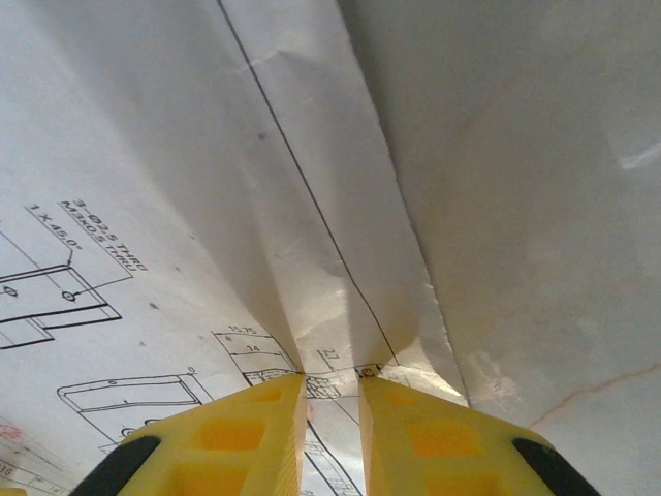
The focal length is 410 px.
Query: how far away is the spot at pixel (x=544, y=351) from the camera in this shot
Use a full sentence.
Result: Looking through the camera, the spot at pixel (x=544, y=351) is about 2.9 inches away.
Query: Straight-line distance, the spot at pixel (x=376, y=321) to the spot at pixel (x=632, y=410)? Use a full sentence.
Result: The spot at pixel (x=632, y=410) lies at a distance from the spot at pixel (x=376, y=321) of about 2.1 inches.
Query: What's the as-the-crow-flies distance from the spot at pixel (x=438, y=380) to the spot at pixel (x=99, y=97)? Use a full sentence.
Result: The segment joining the spot at pixel (x=438, y=380) and the spot at pixel (x=99, y=97) has a length of 3.2 inches.
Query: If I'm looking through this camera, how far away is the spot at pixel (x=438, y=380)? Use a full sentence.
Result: From the lens, the spot at pixel (x=438, y=380) is about 3.4 inches away.
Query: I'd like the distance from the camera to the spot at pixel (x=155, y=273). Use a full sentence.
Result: The spot at pixel (x=155, y=273) is at a depth of 3.3 inches.
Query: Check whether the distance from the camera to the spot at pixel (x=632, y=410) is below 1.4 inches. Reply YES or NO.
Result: NO
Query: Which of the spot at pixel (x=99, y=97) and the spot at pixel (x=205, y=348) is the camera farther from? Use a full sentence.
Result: From the camera's viewpoint, the farther of the spot at pixel (x=99, y=97) and the spot at pixel (x=205, y=348) is the spot at pixel (x=205, y=348).
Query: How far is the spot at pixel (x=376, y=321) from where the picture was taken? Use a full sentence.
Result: The depth of the spot at pixel (x=376, y=321) is 3.1 inches.
